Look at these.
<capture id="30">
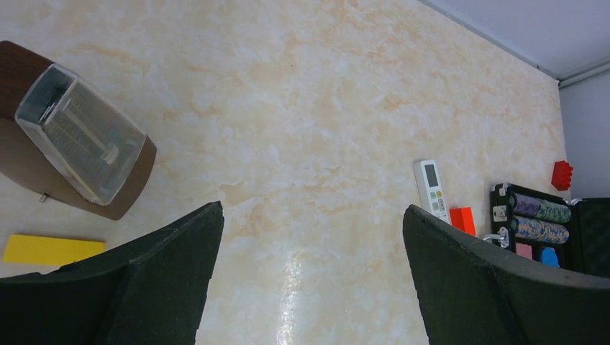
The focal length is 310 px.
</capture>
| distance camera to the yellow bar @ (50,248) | 11.5 inches |
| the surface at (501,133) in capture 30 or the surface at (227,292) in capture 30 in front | the surface at (227,292) in capture 30 |
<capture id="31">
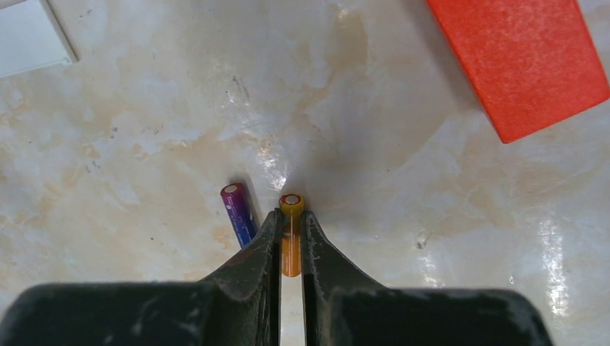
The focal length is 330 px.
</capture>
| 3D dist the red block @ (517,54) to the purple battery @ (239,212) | 4.6 inches |
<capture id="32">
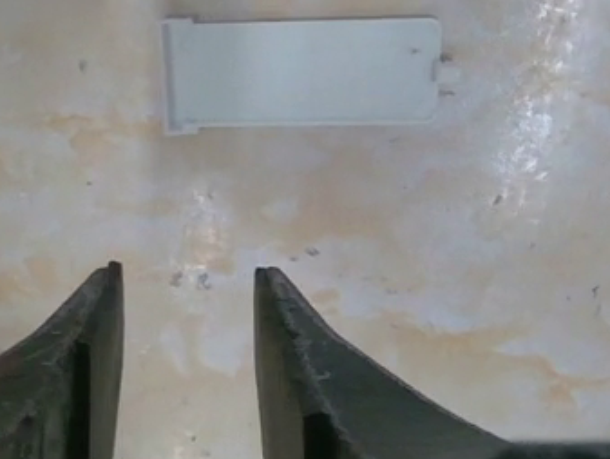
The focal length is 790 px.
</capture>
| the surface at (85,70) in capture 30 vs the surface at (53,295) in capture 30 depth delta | 11.5 inches |
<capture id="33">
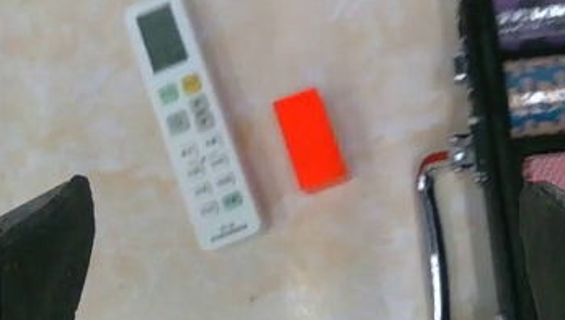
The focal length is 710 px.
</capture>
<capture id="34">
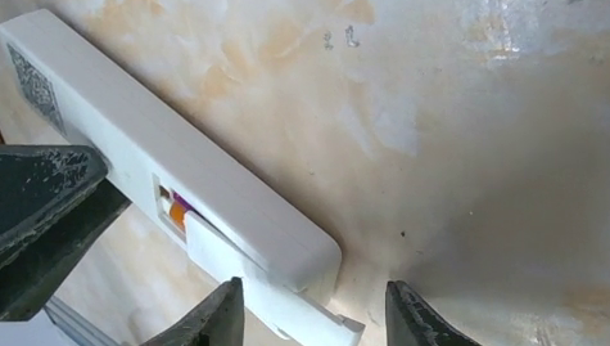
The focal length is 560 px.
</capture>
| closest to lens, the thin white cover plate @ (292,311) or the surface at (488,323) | the surface at (488,323) |
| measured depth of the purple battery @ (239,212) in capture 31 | 5.9 inches |
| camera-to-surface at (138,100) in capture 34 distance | 7.1 inches |
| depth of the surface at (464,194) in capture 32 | 7.4 inches |
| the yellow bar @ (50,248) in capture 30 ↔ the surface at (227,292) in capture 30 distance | 7.0 inches |
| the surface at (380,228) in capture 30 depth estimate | 18.8 inches |
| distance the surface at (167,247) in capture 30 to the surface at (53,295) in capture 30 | 1.6 inches |
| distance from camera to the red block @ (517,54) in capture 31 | 3.1 inches |
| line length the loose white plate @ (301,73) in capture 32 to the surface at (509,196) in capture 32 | 2.2 inches |
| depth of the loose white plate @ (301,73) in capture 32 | 6.9 inches |
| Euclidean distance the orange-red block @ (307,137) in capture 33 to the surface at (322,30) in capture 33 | 2.9 inches |
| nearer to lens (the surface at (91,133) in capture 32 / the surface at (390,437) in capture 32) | the surface at (390,437) in capture 32 |
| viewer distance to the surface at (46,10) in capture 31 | 5.1 inches |
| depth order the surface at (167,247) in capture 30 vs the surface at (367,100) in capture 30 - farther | the surface at (367,100) in capture 30 |
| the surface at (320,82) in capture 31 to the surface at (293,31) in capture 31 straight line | 0.8 inches |
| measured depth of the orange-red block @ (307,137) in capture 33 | 14.7 inches |
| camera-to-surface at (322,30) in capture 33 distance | 16.0 inches |
